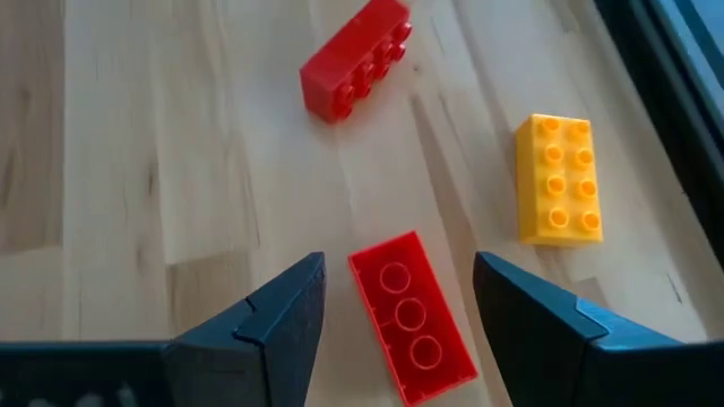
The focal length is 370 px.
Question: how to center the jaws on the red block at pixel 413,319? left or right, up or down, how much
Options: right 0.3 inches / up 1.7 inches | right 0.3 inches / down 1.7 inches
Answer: right 0.3 inches / down 1.7 inches

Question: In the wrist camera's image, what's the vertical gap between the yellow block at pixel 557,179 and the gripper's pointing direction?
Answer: Up 0.2 inches

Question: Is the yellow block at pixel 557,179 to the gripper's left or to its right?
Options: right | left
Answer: right

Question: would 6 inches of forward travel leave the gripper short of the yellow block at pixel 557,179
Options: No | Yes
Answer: No

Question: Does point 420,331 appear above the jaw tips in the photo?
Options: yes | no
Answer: no

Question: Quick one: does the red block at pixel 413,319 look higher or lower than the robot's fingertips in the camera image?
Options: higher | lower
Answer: lower

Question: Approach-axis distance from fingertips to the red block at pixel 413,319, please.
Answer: 1.2 inches

